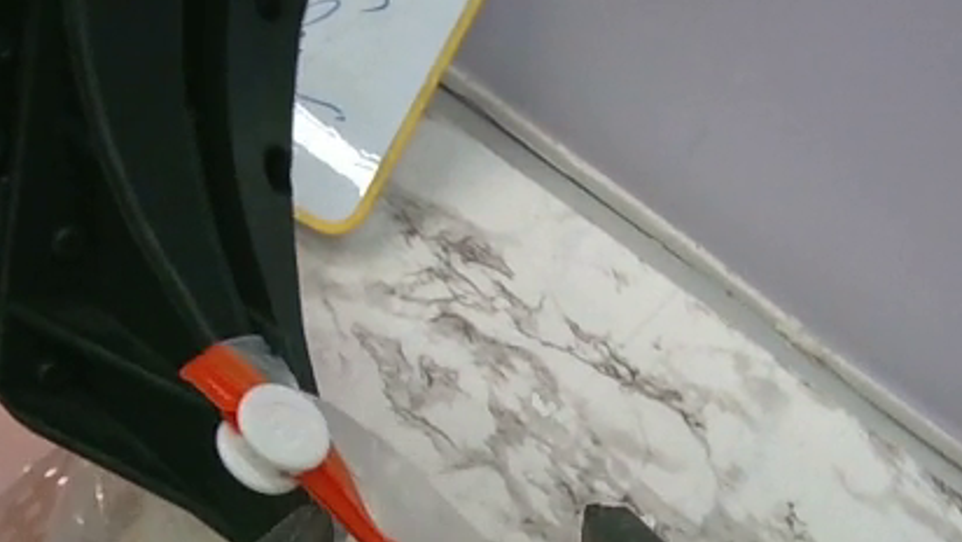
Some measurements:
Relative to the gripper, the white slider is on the left.
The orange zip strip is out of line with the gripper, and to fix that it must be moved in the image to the right.
